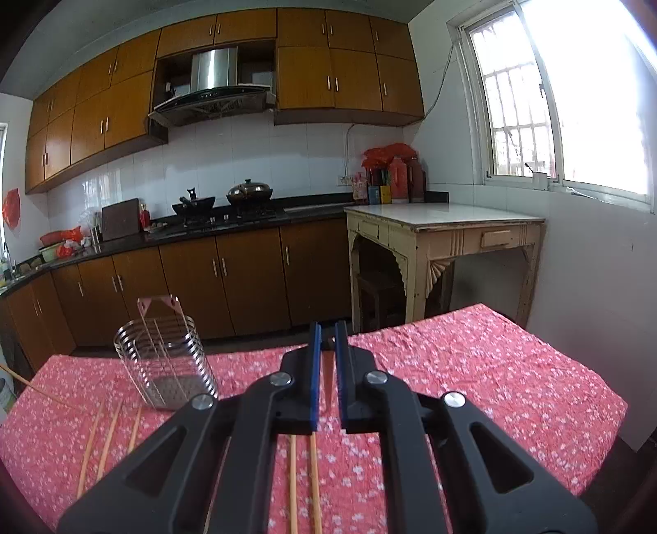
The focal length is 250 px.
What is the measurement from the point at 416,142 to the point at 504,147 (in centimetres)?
80.7

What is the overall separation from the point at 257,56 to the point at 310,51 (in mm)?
485

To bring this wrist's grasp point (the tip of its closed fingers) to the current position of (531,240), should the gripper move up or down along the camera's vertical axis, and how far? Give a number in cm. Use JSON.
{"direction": "up", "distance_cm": 16.1}

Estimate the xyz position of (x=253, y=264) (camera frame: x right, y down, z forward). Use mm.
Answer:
(-434, -20, 1437)

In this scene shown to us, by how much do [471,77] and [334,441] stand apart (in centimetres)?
192.7

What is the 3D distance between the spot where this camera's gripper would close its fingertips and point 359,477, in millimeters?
224

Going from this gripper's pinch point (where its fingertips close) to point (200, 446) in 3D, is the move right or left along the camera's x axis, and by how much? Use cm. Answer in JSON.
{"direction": "left", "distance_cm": 3.5}

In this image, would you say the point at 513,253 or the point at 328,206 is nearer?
the point at 513,253

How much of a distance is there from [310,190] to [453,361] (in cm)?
177.8

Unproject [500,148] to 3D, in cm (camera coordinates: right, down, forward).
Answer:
(113.7, -79.0, 123.5)

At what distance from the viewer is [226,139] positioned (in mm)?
1669

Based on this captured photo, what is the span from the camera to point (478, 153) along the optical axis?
1.280 m

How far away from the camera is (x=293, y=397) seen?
0.074 meters

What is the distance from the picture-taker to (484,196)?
4.200ft

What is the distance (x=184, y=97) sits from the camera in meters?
1.117

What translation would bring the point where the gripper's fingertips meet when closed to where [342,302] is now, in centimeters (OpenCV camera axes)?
(9.8, 19.5, 153.8)

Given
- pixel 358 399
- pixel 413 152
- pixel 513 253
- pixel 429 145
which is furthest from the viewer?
pixel 413 152

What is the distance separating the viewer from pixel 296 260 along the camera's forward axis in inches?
58.84

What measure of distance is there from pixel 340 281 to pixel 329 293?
0.351 ft

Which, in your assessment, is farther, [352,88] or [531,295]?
[352,88]

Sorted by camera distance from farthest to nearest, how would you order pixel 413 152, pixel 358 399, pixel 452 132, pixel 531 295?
pixel 413 152
pixel 452 132
pixel 531 295
pixel 358 399

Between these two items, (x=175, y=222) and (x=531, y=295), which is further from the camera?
(x=175, y=222)

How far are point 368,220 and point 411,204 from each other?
0.476 metres

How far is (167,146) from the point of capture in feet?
5.082

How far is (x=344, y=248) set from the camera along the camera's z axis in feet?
5.075

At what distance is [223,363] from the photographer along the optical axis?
1.412ft

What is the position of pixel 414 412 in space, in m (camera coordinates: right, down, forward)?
(0.025, 0.042, 0.061)
